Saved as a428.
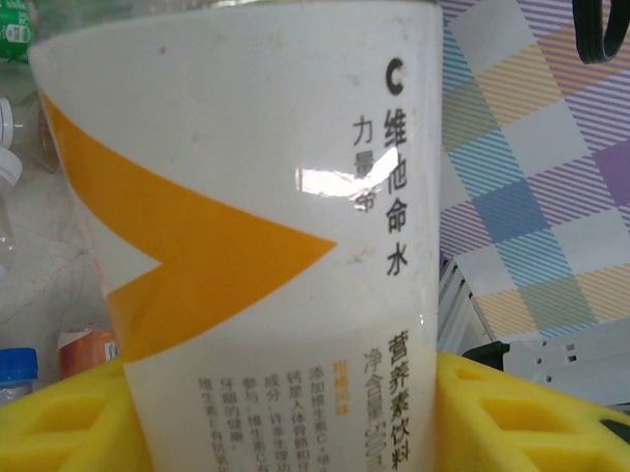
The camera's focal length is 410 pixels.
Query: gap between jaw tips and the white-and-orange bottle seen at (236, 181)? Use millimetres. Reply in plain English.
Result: The white-and-orange bottle seen at (236, 181) is 63 mm away.
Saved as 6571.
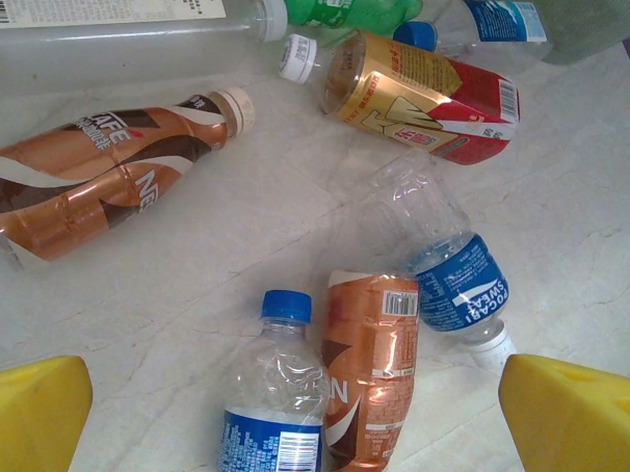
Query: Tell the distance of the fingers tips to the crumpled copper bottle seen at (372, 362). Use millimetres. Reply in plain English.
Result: It measures 149 mm.
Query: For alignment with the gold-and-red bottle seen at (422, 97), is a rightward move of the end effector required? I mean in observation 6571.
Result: yes
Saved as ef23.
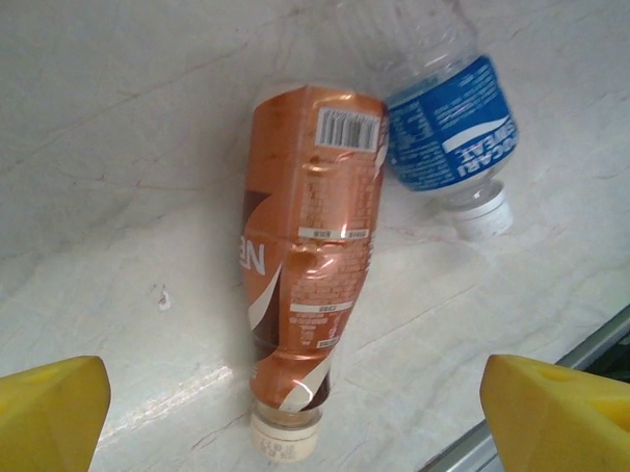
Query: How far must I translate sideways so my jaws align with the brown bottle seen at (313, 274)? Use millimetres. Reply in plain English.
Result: 8 mm right.
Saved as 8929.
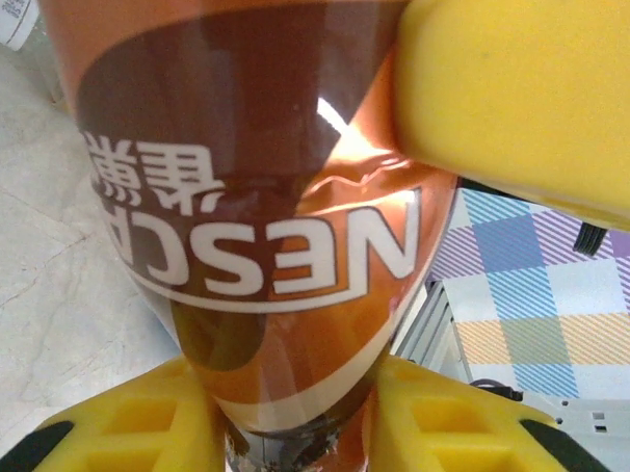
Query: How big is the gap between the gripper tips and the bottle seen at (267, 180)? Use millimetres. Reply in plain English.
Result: I estimate 63 mm.
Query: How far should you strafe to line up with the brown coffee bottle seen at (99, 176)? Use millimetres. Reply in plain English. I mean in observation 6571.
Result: My estimate is 93 mm left.
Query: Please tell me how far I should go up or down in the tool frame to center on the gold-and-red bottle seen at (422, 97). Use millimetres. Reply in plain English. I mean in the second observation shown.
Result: Target offset 27 mm up.
